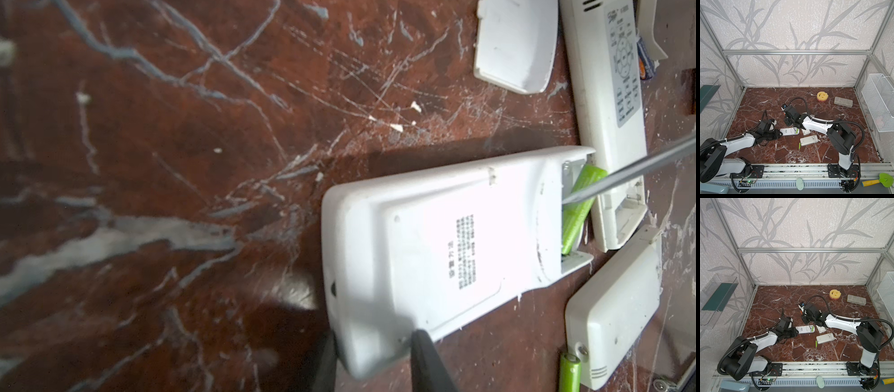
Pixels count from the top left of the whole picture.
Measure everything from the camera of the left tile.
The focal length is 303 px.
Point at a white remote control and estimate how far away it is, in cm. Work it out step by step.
Position in the image: (432, 243)
Endpoints: (448, 165), (475, 319)
Size in pixels = sqrt((475 - 448)^2 + (319 - 165)^2) = 156 px
True size ≈ 5.3 cm
Distance from the camera = focal length * true size / size in pixels = 303 * 5.3 / 156 = 10.3 cm
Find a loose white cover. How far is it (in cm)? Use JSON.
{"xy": [516, 24], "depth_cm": 13.7}
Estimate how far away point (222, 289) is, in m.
0.080
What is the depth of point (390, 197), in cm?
8.8
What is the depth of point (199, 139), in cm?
7.5
